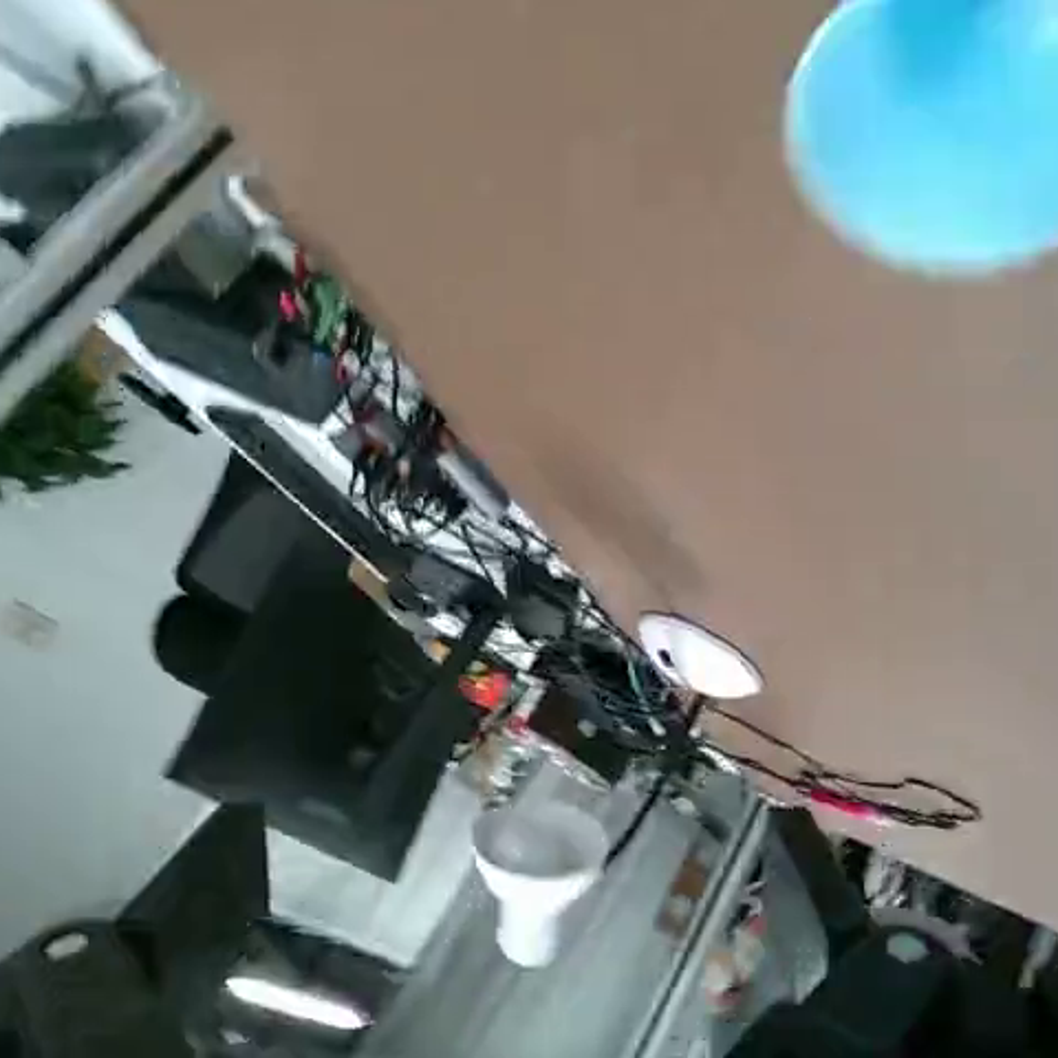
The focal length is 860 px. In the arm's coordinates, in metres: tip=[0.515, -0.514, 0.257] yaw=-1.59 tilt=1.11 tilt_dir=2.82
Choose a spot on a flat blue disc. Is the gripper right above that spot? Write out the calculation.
Flat blue disc: at (962, 122)
Spot straight below the gripper: (941, 122)
Offset right in the image ≈ 0.005 m
Offset up in the image ≈ 0.000 m
Image right, in the arm's axes = (cos(yaw), sin(yaw)) = (cos(-1.59), sin(-1.59)) = (-0.019, -1.000)
Image up, in the arm's axes = (-sin(yaw), cos(yaw)) = (1.000, -0.019)
Move = offset right × image right + offset up × image up = 0.005 × (-0.019, -1.000) + 0.000 × (1.000, -0.019) = (0.000, -0.005) m
Target = tip + move = (0.515, -0.514) + (0.000, -0.005) = (0.515, -0.519) m
Length of the move = √(0.000² + (-0.005)²) = 0.005 m
Lined up (within 0.02 m)? 0.005 < 0.02, so yes
